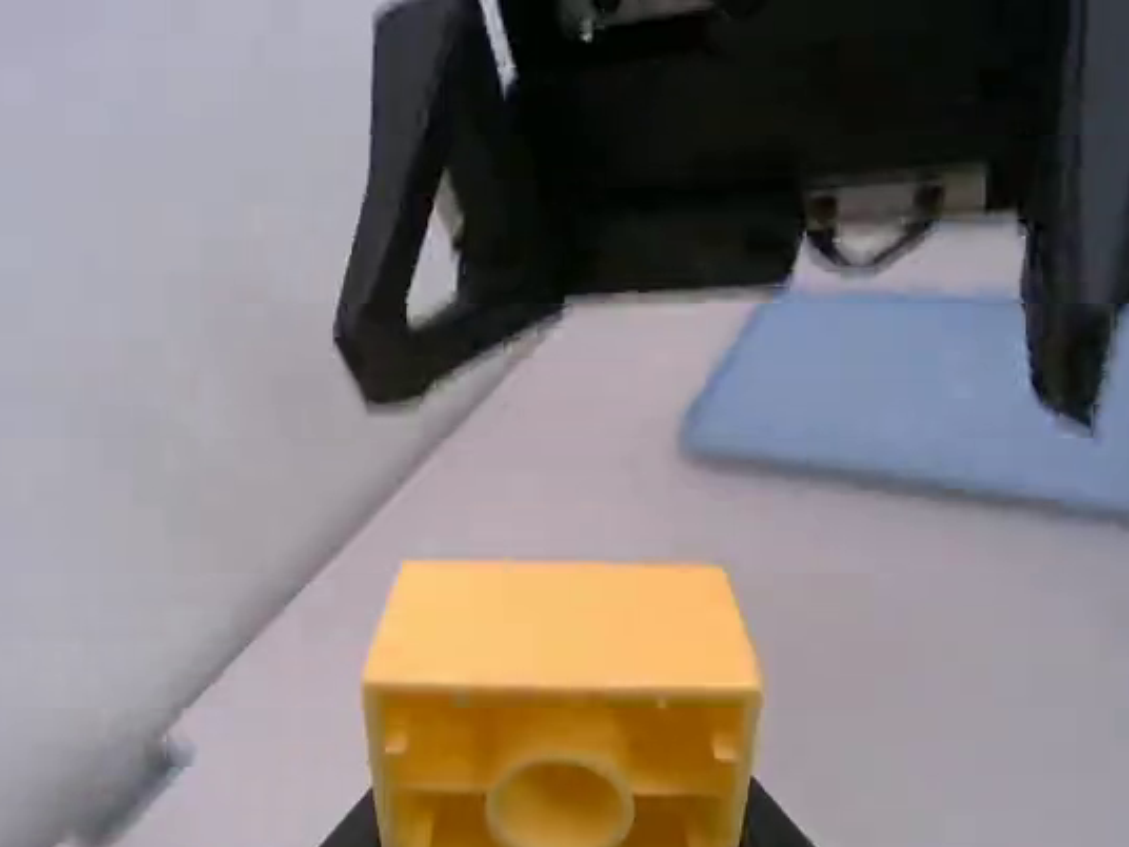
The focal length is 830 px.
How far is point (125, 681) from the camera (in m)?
0.476
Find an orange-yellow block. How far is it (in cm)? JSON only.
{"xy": [563, 706], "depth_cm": 6.8}
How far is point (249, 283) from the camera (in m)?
0.507
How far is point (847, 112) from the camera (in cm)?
15.1
